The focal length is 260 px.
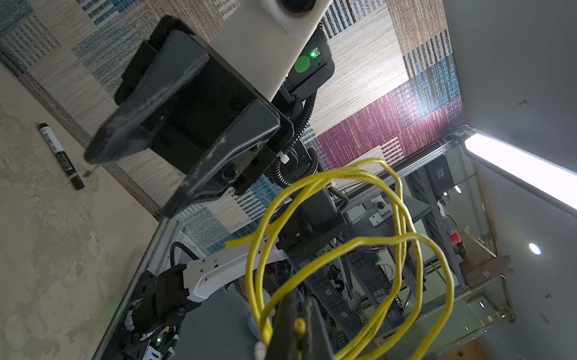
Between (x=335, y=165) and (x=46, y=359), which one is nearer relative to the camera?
(x=46, y=359)

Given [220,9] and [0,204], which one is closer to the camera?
[0,204]

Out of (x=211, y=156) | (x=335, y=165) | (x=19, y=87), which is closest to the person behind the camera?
(x=211, y=156)

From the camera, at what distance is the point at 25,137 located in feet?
1.737

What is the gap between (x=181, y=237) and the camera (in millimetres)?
815

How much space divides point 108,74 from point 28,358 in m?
0.532

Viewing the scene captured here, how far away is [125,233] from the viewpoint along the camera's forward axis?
2.092 feet

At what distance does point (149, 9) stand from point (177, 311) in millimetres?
597

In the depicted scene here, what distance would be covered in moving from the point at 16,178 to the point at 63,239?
0.127 metres

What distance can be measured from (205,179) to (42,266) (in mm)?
518

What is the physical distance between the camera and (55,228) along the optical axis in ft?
1.650

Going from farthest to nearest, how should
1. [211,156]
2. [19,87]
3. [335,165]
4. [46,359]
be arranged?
[335,165] → [19,87] → [46,359] → [211,156]

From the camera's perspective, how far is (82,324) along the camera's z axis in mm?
472

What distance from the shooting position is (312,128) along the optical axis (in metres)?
0.741

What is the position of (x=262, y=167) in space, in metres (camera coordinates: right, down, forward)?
(-0.019, -0.009, 0.195)

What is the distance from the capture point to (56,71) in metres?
0.620

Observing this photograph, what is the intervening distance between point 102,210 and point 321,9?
66.5 cm

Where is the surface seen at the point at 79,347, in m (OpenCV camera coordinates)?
(-0.335, 0.252, 0.453)

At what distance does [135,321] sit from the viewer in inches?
20.51

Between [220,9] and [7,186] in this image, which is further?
[220,9]

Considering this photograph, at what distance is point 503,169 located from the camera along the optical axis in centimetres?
61.7

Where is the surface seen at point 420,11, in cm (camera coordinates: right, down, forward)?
(34.0, -40.7, 62.1)

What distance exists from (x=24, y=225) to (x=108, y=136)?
0.530 metres
